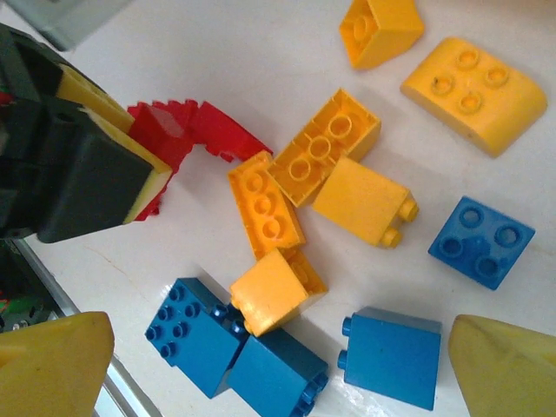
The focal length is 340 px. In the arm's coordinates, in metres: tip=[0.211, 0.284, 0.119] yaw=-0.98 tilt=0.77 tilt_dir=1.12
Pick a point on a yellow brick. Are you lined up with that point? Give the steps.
Yellow brick: at (269, 291)
Where the gripper would land if lowered vertically: (363, 300)
Error right in the picture ≈ -0.043 m
Error up in the picture ≈ 0.005 m
Picture right, in the arm's axes = (cos(yaw), sin(yaw)) = (cos(-0.98), sin(-0.98)) = (0.557, -0.830)
Picture up, in the arm's axes = (-sin(yaw), cos(yaw)) = (0.830, 0.557)
Move = error right × picture right + error up × picture up = -0.043 × (0.557, -0.830) + 0.005 × (0.830, 0.557) = (-0.020, 0.038) m
Target = tip + move = (0.211, 0.284) + (-0.020, 0.038) = (0.191, 0.322) m
Length of the move = √((-0.020)² + 0.038²) = 0.043 m
Lined up (within 0.02 m)? 0.043 ≥ 0.02, so no
